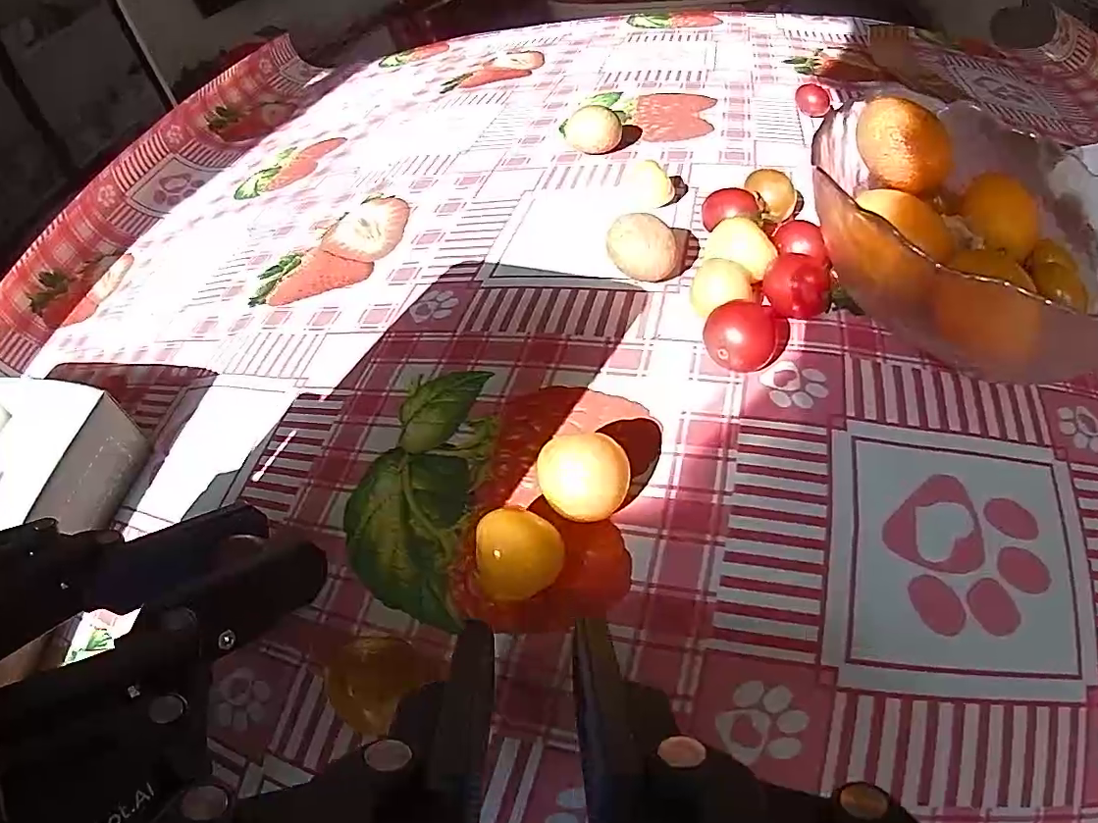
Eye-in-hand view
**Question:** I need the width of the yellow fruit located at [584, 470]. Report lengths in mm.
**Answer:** Roughly 21 mm

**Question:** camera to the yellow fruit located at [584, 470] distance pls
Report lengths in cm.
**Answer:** Roughly 13.6 cm

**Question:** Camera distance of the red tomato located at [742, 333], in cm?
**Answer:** Roughly 15.1 cm

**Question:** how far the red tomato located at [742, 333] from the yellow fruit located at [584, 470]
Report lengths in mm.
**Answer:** Roughly 60 mm

